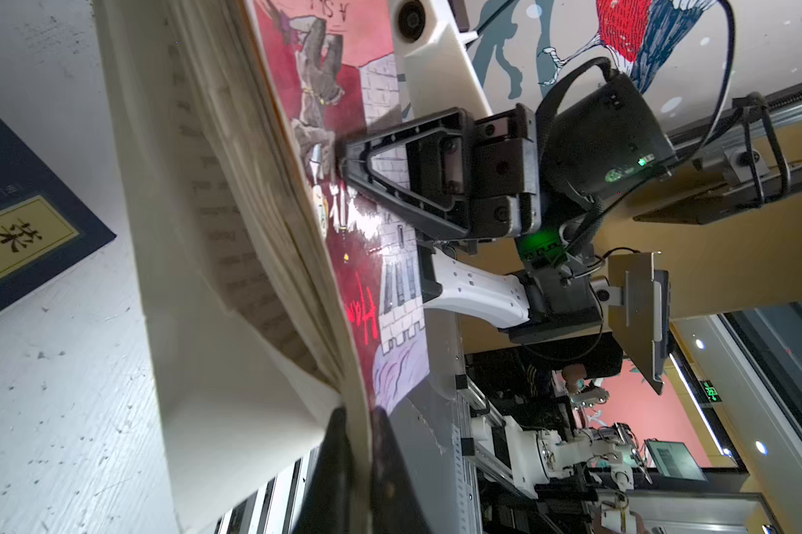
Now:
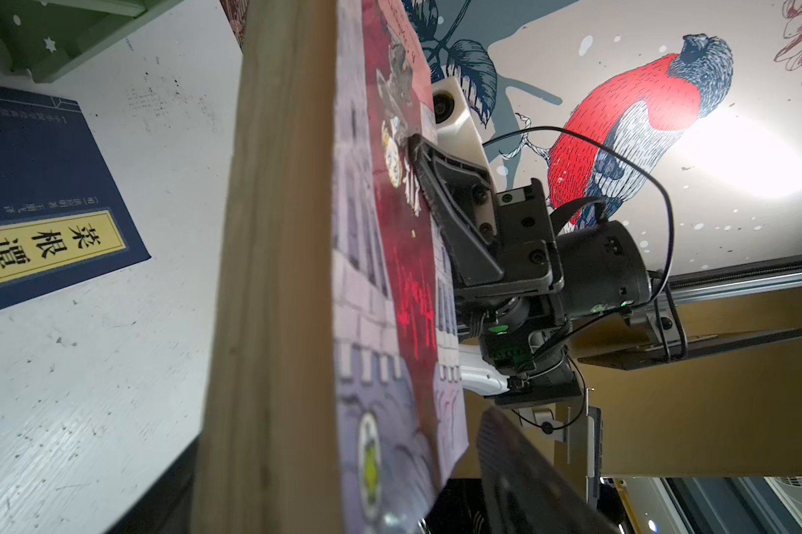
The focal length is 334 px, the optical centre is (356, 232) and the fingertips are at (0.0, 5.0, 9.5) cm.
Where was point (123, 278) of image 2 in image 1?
[98, 265]
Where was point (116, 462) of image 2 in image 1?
[154, 448]
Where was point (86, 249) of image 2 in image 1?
[24, 250]
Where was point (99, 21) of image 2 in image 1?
out of view
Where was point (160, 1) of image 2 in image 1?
out of view
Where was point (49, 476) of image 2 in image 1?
[82, 487]
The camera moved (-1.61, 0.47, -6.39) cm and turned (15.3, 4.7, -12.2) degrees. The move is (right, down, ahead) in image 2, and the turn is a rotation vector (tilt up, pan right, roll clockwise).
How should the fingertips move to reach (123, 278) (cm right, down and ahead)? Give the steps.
In image 1: (98, 265)
Lens distortion: small
Without the rotation = (98, 265) rotated by (-15.3, -4.7, 12.2) degrees = (27, 298)
Shift in x = 27 − 123 = -96 px
Pixels from centre = 27 − 356 = -329 px
Depth = (focal length × move right − pixels from centre × move ahead) / shift = (334 × (-1.61) − (-329) × (-6.39)) / (-96) = (-537.74 − 2102.31) / (-96) = -2640.05 / (-96) = 27.5 cm
Right of the camera ≈ -19.2 cm
Down from the camera ≈ 3.5 cm
Offset = (right, down, depth) − fingertips = (-19.2, 3.5, 27.5) − (0.0, 5.0, 9.5) = (-19.2, -1.5, 18.0) cm
Between the fingers? no
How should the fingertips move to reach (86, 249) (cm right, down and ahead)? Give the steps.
In image 1: (24, 250)
Lens distortion: small
Without the rotation = (24, 250) rotated by (-15.3, -4.7, 12.2) degrees = (-50, 264)
Shift in x = -50 − 86 = -136 px
Pixels from centre = -50 − 356 = -406 px
Depth = (focal length × move right − pixels from centre × move ahead) / shift = (334 × (-1.61) − (-406) × (-6.39)) / (-136) = (-537.74 − 2594.34) / (-136) = -3132.08 / (-136) = 23.0 cm
Right of the camera = (x − centre x) × depth / focal length = (86 − 356) × 23.0 / 334 = -18.6 cm
Down from the camera = (y − centre y) × depth / focal length = (249 − 232) × 23.0 / 334 = 1.2 cm
Offset = (right, down, depth) − fingertips = (-18.6, 1.2, 23.0) − (0.0, 5.0, 9.5) = (-18.6, -3.8, 13.5) cm
Between the fingers? no
